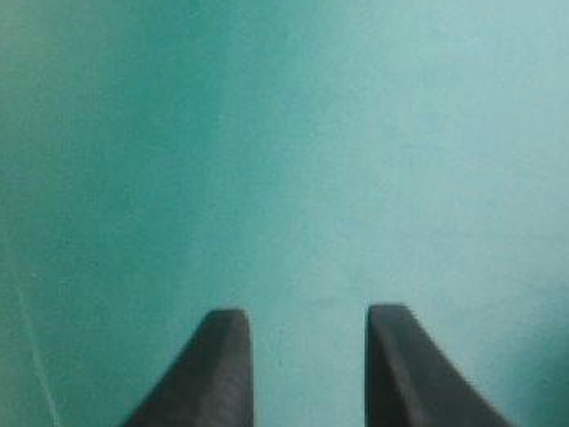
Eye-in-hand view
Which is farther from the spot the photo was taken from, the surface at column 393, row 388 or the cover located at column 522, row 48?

The cover located at column 522, row 48

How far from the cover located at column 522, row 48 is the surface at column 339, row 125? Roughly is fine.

7 cm

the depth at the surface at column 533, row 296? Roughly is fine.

25 cm

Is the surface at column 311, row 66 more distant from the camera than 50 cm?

Nope

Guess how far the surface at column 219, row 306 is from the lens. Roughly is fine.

24 cm

